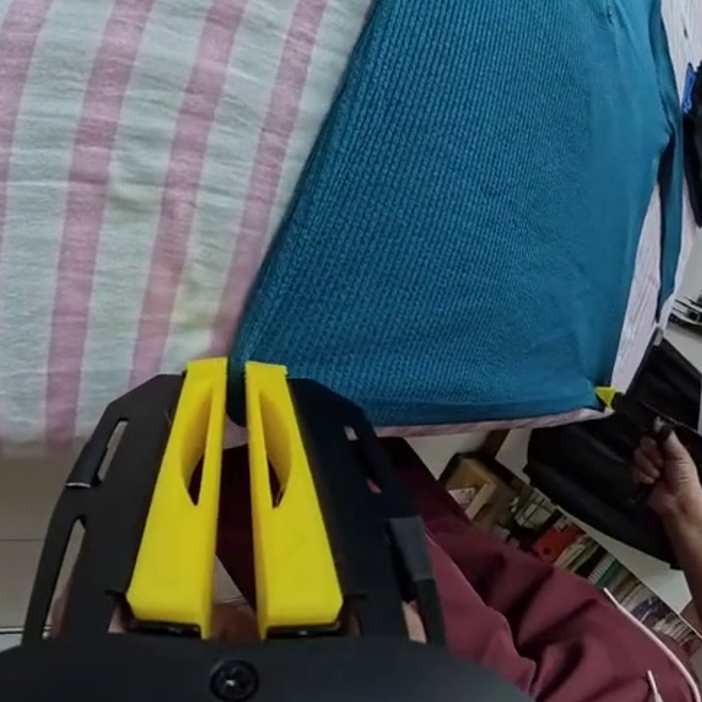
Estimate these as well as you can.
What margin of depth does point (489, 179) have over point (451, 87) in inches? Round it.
2

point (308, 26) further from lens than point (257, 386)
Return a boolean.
true

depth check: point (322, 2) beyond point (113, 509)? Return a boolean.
true

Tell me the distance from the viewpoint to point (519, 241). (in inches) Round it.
11

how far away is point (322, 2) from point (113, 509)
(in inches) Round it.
8

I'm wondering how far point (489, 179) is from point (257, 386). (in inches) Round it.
8

